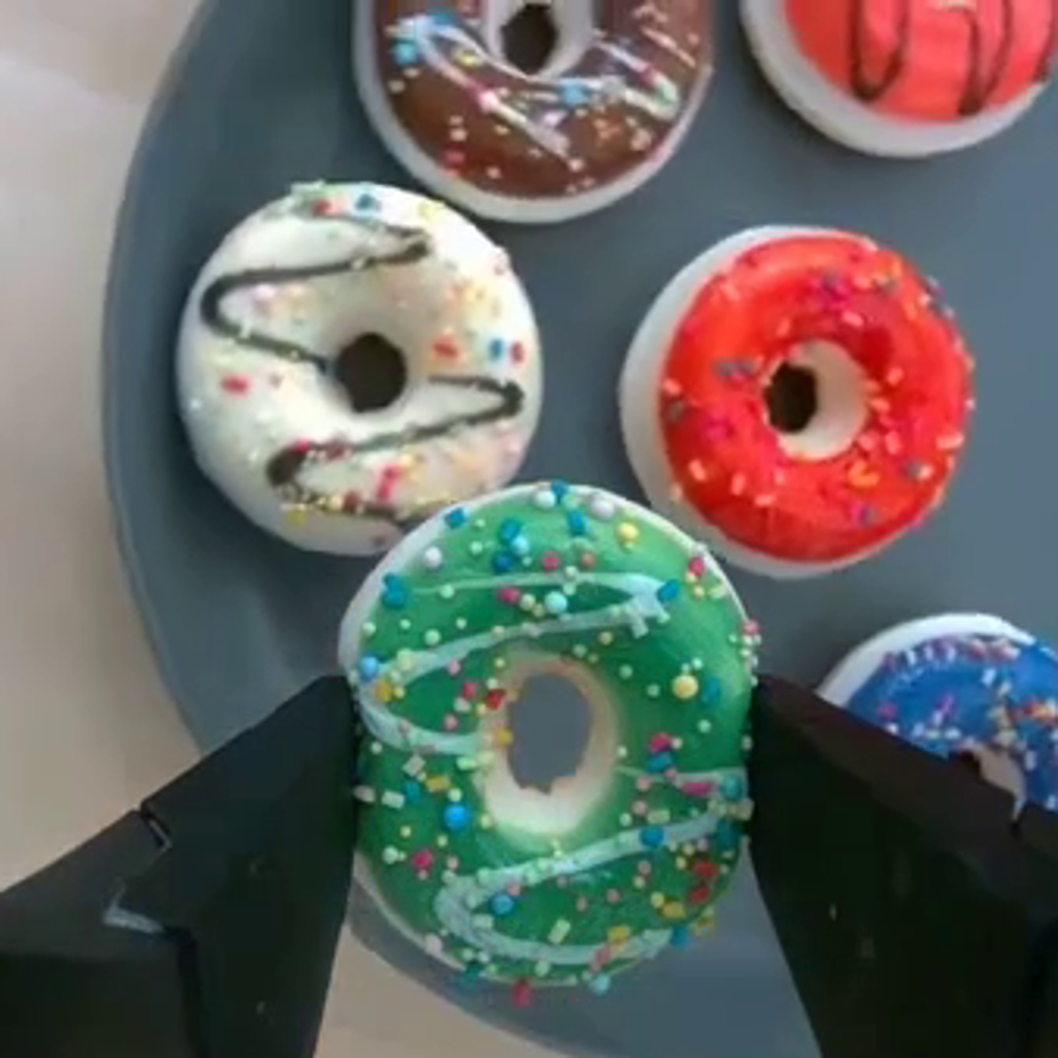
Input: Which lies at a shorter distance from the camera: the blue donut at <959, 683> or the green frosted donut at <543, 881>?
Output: the green frosted donut
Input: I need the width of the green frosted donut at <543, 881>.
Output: about 0.037 m
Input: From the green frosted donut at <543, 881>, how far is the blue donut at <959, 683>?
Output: about 0.082 m
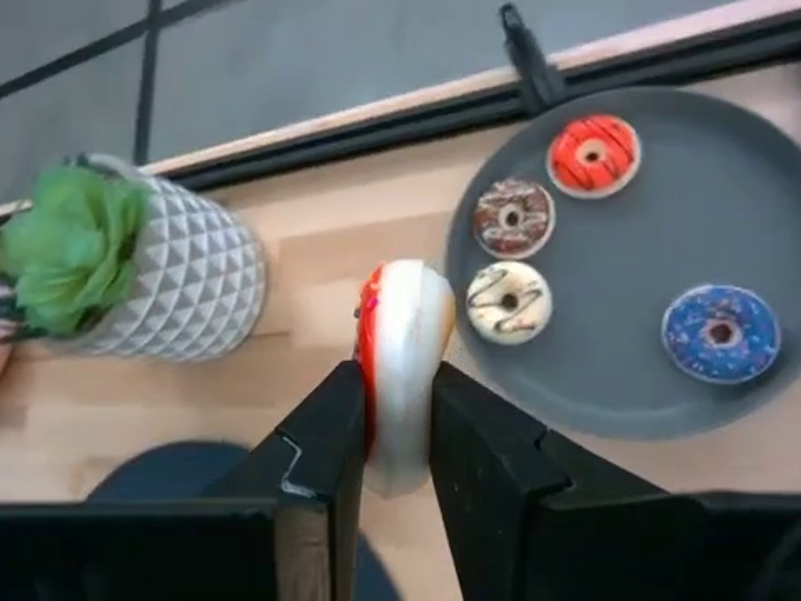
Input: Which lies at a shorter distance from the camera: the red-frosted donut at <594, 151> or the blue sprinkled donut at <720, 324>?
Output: the blue sprinkled donut
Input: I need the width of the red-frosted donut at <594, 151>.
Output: about 0.049 m
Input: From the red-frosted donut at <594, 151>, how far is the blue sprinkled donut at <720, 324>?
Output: about 0.116 m
